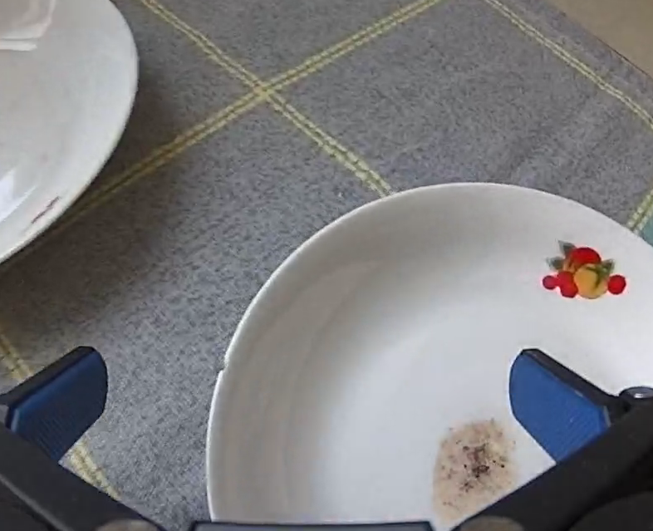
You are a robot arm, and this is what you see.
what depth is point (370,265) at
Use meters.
0.198 m
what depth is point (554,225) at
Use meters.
0.209 m
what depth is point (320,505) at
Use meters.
0.172 m
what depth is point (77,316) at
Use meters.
0.199 m
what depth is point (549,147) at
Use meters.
0.263 m
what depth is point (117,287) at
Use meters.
0.206 m
